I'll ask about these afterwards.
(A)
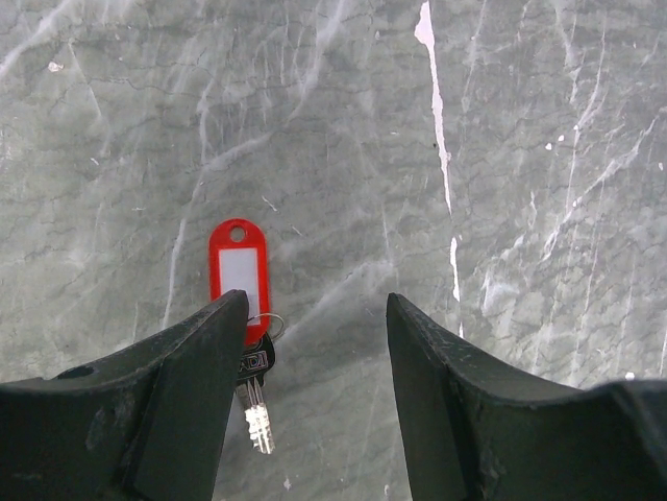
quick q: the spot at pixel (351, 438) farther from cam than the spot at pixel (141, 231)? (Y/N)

Y

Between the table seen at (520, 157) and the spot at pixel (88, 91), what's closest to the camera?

the spot at pixel (88, 91)

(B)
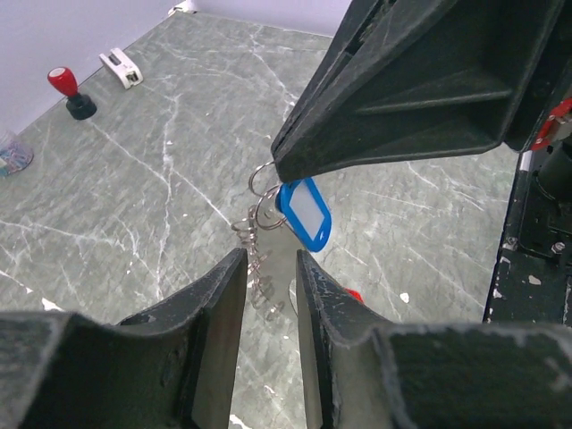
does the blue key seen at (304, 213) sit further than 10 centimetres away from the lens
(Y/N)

Y

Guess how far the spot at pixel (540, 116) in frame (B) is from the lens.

10.7 centimetres

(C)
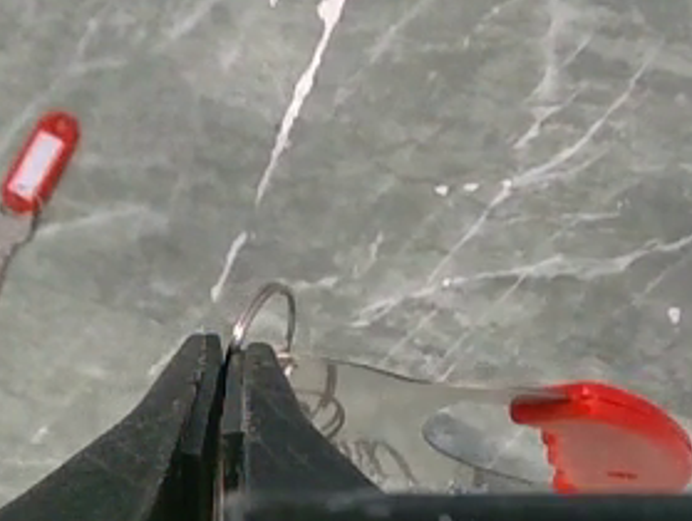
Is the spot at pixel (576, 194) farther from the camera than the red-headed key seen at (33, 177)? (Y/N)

N

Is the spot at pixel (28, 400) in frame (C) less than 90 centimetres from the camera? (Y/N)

Y

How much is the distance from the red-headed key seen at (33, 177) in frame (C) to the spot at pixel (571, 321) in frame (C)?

23.3 centimetres

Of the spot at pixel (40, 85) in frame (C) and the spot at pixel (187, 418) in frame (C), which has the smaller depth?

the spot at pixel (187, 418) in frame (C)

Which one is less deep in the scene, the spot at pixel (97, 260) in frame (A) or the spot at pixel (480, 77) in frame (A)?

the spot at pixel (97, 260) in frame (A)

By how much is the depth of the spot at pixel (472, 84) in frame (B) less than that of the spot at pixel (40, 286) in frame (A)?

2.8 centimetres

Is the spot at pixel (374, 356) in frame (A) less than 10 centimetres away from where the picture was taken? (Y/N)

N

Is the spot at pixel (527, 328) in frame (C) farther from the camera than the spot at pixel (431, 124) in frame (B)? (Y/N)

Y

